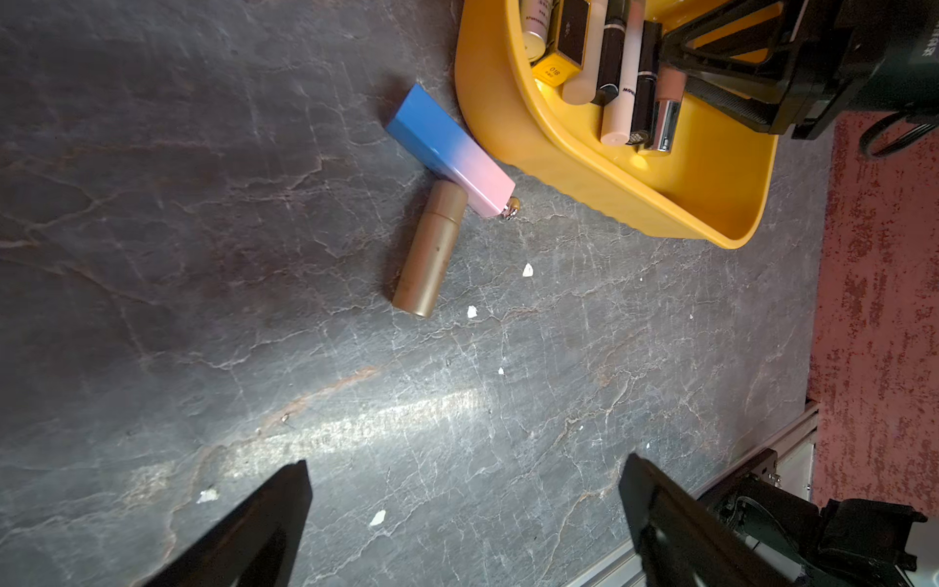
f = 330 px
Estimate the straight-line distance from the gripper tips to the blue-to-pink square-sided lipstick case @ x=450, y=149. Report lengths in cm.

approx 13.3 centimeters

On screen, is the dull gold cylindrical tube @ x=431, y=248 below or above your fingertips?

above

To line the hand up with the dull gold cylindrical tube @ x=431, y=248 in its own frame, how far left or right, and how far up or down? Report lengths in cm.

1.7 centimeters to the left, 3.2 centimeters up

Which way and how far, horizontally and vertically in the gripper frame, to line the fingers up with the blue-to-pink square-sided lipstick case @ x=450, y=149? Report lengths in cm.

0.8 centimeters to the left, 7.3 centimeters up

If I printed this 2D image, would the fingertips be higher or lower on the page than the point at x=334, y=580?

higher

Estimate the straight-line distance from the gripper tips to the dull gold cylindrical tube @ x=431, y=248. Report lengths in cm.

approx 9.8 centimeters

